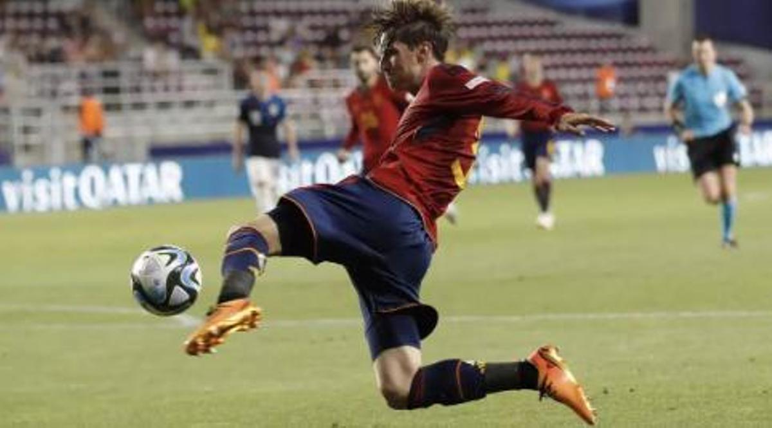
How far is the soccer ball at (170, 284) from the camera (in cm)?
772.7
